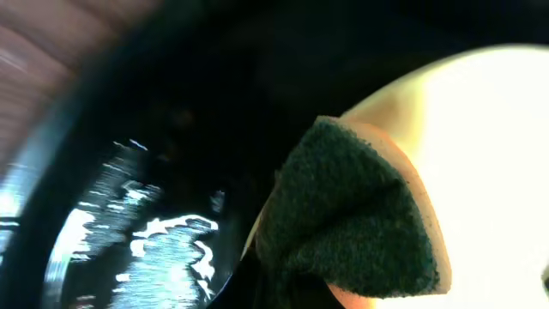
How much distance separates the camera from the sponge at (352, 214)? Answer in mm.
Approximately 75 millimeters.
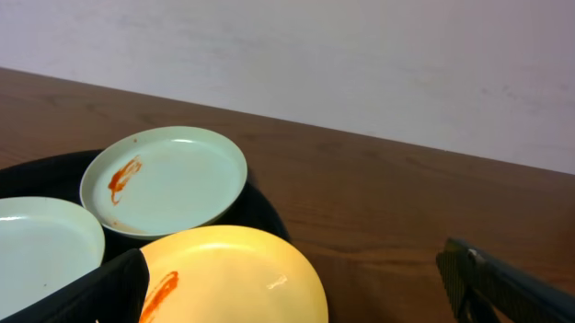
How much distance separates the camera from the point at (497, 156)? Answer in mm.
Approximately 598 millimeters.
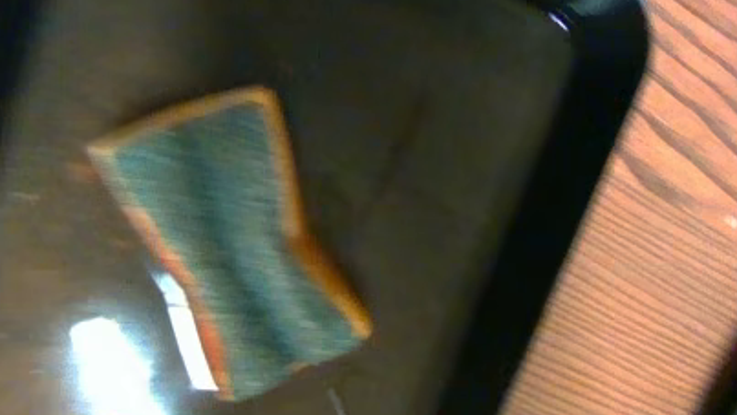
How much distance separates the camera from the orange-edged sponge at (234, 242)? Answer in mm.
Approximately 182 millimeters.
